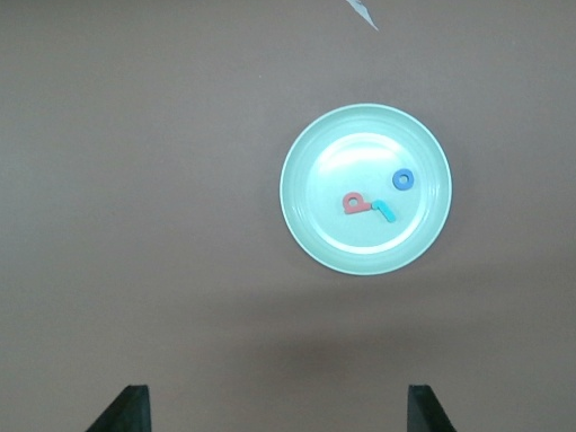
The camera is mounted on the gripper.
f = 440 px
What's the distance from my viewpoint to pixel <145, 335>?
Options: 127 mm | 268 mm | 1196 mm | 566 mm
566 mm
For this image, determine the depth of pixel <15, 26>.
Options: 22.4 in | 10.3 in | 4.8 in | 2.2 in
22.4 in
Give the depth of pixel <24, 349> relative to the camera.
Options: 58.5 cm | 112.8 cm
58.5 cm
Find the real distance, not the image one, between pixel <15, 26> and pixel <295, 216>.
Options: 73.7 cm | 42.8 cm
42.8 cm
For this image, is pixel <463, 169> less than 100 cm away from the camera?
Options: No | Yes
Yes
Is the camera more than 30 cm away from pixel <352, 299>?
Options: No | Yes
Yes
